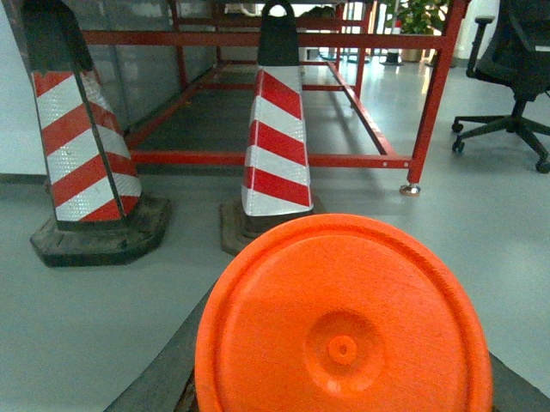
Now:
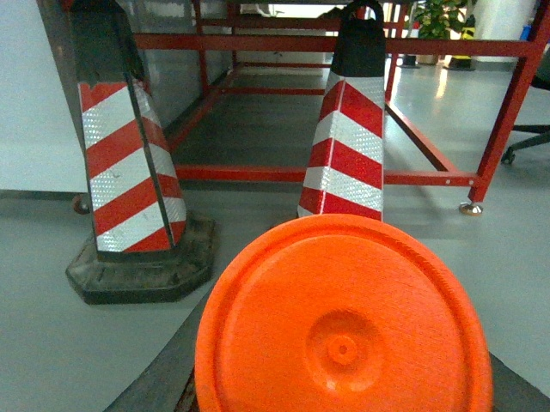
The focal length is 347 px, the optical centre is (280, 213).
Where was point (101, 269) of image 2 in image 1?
[60, 237]
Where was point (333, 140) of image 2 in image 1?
[258, 121]
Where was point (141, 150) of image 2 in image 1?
[89, 131]
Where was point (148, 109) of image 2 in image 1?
[97, 95]
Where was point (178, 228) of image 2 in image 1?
[129, 202]
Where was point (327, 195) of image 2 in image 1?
[257, 171]
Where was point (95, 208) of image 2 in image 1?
[53, 182]
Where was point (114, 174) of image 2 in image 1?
[67, 152]
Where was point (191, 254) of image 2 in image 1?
[141, 225]
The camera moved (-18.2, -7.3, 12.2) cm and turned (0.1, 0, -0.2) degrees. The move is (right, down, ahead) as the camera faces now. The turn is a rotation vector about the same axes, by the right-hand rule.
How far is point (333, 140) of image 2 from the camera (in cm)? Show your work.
Same point in image 1: (258, 121)
Lens distortion: small
With the camera's turn undone = (258, 121) rotated by (-0.1, 0, 0.2) degrees = (258, 122)
Disparity in x = 258 - 333 = -75 px
Pixels from centre = 258 - 280 = -22 px
Depth = (focal length * move right - pixels from centre * move ahead) / disparity = (347 * (-18.2) - (-22) * 12.2) / (-75) = (-6315.4 - (-268.4)) / (-75) = -6047 / (-75) = 80.6 cm
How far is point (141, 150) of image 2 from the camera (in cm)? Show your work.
Same point in image 1: (89, 131)
Lens distortion: small
With the camera's turn undone = (89, 131) rotated by (-0.1, 0, 0.2) degrees = (89, 131)
Disparity in x = 89 - 141 = -52 px
Pixels from centre = 89 - 280 = -191 px
Depth = (focal length * move right - pixels from centre * move ahead) / disparity = (347 * (-18.2) - (-191) * 12.2) / (-52) = (-6315.4 - (-2330.2)) / (-52) = -3985.2 / (-52) = 76.6 cm
